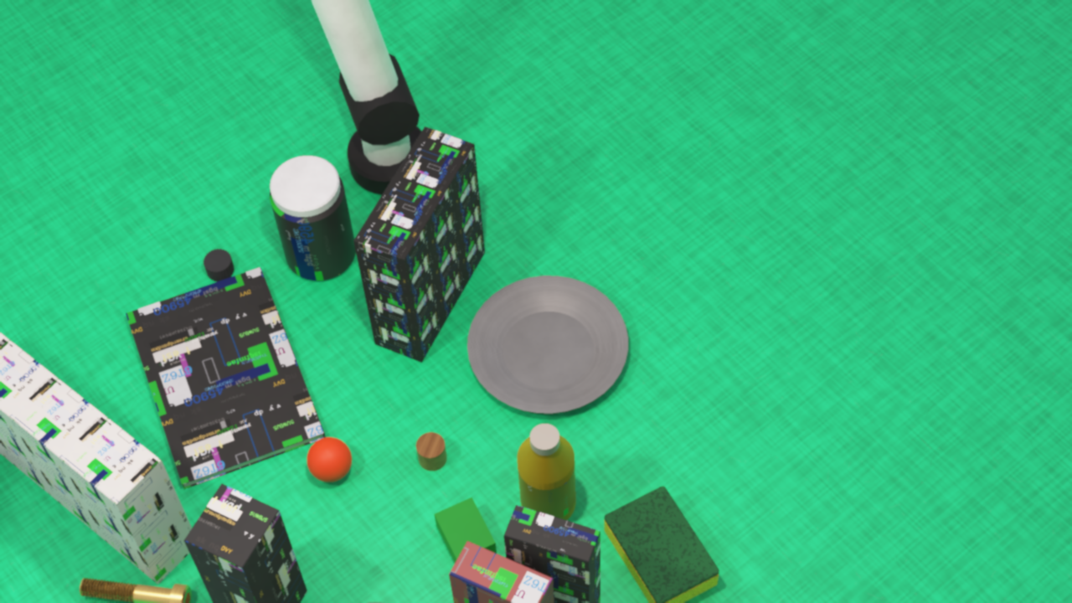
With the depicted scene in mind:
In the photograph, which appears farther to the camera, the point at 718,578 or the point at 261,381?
the point at 261,381

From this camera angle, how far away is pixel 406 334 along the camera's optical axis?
1.971 metres

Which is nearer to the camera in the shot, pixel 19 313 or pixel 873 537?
pixel 873 537

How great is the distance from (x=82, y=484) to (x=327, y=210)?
418 mm

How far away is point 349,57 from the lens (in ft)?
6.389

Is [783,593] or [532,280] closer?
[783,593]

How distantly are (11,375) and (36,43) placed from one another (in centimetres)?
65.5

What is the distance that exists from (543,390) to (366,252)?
270 millimetres

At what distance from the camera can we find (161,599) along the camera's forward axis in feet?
6.039

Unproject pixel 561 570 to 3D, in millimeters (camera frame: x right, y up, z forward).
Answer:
(25, -261, 1710)

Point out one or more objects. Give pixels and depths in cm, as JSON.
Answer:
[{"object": "book", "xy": [224, 378], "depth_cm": 199.5}, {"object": "jar", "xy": [312, 218], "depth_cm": 197.1}]

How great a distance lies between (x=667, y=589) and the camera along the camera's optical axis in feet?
5.965

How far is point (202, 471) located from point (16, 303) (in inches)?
13.25

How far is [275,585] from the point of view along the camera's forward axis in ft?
5.810

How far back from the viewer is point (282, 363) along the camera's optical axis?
200.3cm

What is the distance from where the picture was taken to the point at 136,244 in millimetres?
2114

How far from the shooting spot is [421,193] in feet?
6.166

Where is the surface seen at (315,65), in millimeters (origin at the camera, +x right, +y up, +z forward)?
(-282, 301, 2255)
